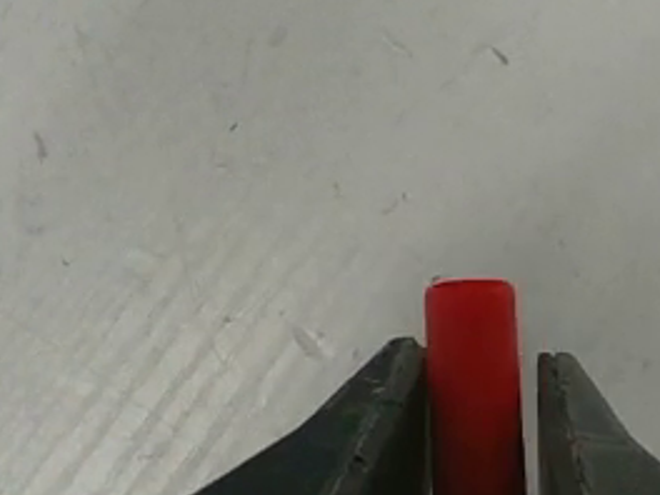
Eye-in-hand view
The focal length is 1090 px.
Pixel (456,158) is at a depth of 170 mm.
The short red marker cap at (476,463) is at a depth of 137 mm.
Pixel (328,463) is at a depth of 102 mm.
